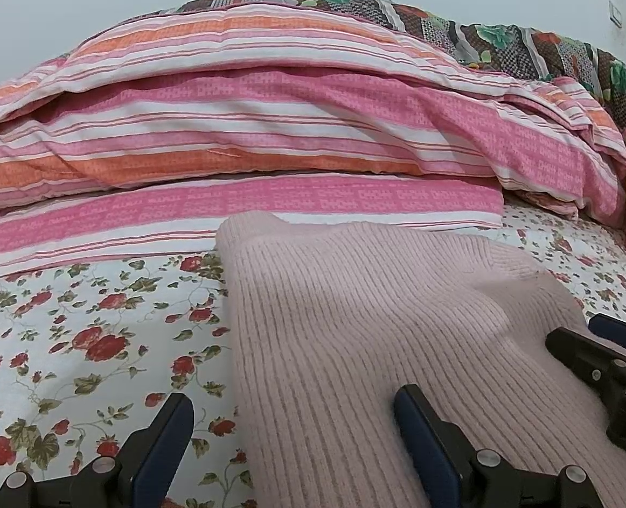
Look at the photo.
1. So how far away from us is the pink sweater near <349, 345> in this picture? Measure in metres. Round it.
0.13 metres
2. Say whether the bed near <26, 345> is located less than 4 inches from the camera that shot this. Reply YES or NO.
NO
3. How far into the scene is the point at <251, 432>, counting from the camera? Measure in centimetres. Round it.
10 centimetres
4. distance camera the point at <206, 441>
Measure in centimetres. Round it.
11 centimetres
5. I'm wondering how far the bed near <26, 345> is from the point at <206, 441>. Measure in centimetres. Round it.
14 centimetres
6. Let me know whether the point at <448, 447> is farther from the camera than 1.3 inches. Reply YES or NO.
YES
